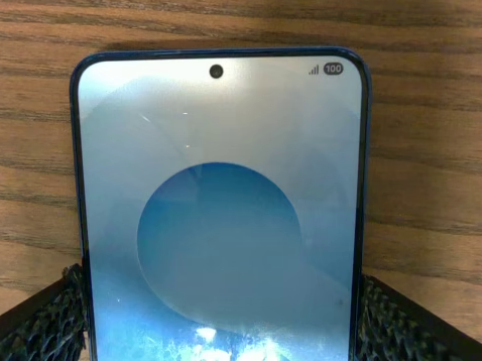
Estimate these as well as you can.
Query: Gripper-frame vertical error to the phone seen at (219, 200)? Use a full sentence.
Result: The TCP, moving up or down in the gripper's own frame to center on the phone seen at (219, 200), needs to go 2.9 cm up.
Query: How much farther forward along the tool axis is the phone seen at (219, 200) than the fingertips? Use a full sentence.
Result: The gripper's remaining advance to be level with the phone seen at (219, 200) is 0.6 cm.
